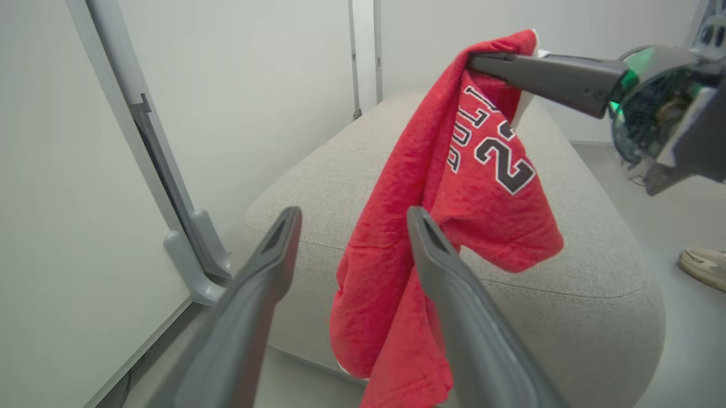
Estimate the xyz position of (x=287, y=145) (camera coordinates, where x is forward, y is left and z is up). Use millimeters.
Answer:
(926, 246, 167)

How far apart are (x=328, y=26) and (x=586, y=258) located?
113.9cm

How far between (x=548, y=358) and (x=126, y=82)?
0.712 meters

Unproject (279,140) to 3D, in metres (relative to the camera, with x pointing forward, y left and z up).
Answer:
(0.886, 0.260, 0.174)

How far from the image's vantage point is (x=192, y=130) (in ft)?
1.936

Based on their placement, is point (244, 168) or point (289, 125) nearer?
point (244, 168)

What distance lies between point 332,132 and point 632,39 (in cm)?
120.9

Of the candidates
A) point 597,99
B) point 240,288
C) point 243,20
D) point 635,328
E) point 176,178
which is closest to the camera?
point 240,288

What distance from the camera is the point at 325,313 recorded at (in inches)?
14.08

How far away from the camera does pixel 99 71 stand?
0.414 meters

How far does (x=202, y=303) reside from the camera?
62.8 cm

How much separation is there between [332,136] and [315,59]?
0.325 metres

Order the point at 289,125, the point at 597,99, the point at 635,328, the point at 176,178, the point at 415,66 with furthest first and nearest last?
1. the point at 415,66
2. the point at 289,125
3. the point at 176,178
4. the point at 635,328
5. the point at 597,99

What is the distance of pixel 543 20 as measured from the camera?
1.047m

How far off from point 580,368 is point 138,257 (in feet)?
2.210

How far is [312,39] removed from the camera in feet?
3.232

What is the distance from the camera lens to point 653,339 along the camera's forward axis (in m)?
0.247

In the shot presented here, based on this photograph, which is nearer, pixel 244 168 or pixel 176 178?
pixel 176 178

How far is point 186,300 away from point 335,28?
3.628 ft

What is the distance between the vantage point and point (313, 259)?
34.8 centimetres

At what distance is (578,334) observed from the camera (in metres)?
0.251

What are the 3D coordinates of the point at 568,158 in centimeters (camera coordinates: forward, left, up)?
(46.5, -35.3, 6.2)

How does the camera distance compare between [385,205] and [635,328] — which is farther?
[635,328]
